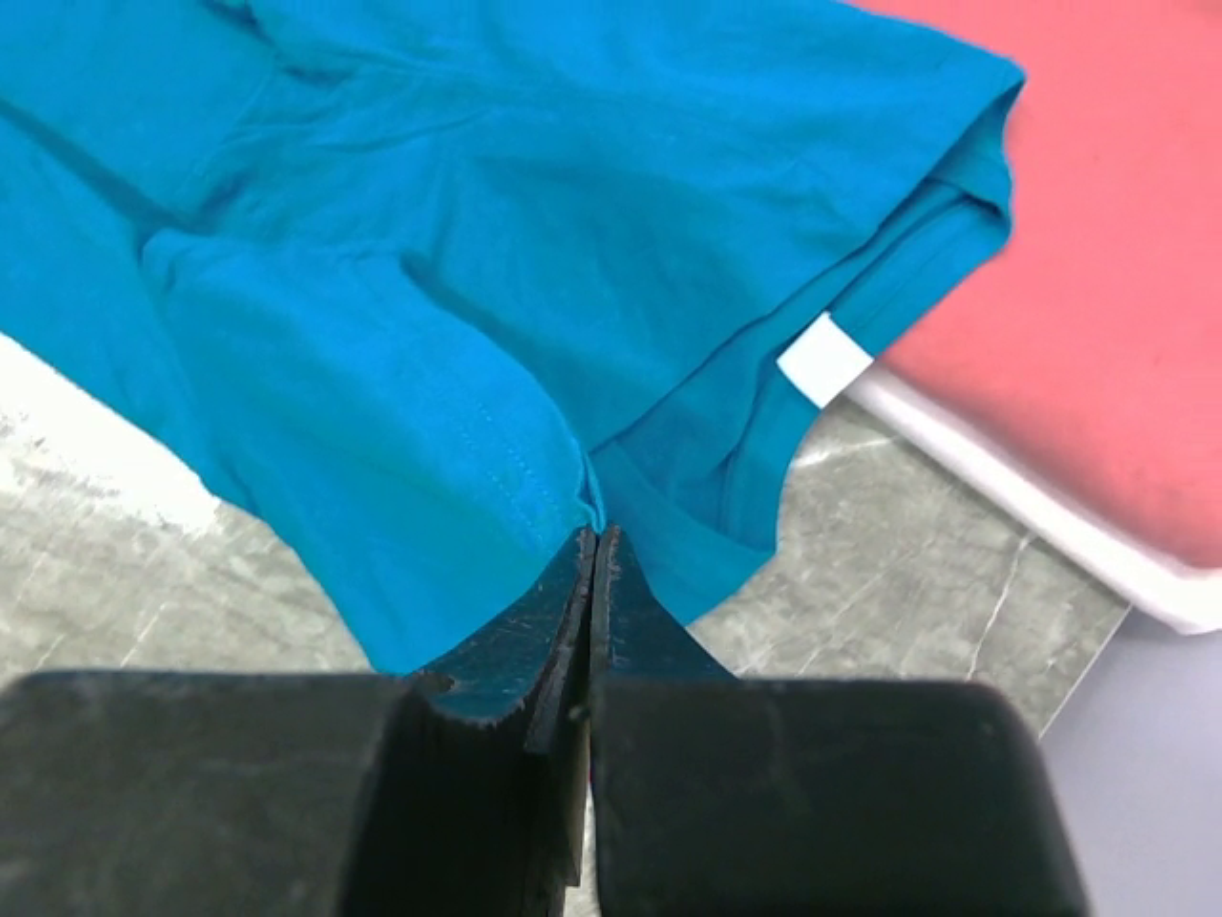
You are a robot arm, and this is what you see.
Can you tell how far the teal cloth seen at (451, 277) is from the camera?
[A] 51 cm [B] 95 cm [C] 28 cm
[C]
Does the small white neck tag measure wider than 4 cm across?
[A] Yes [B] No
[B]
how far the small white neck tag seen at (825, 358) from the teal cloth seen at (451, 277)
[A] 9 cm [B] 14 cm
[B]
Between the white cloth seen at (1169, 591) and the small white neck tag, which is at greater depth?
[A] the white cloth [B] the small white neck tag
[A]
